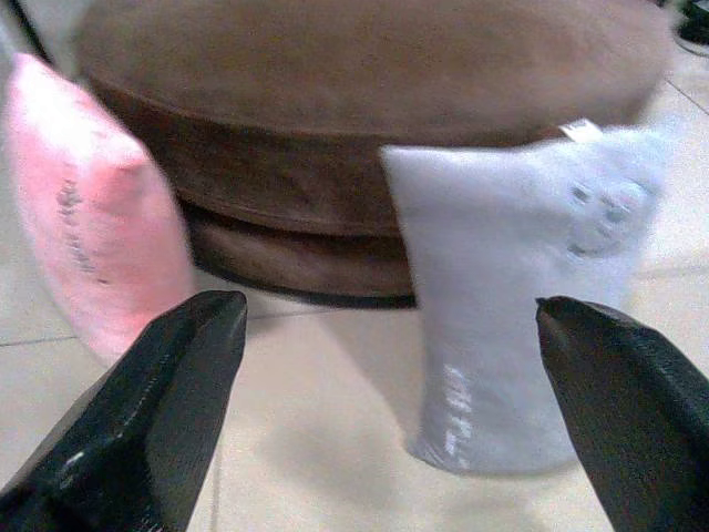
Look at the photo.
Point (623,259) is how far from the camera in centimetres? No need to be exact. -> 43cm.
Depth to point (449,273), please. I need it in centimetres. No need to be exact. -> 43cm.
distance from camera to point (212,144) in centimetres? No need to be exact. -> 46cm.
